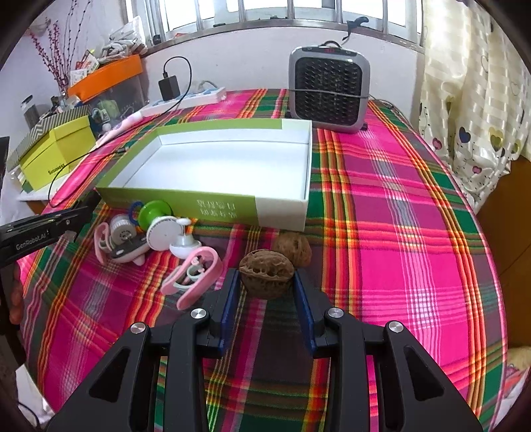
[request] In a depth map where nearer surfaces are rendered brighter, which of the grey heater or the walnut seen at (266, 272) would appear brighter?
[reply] the walnut
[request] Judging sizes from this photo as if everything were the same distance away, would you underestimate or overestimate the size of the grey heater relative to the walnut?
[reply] underestimate
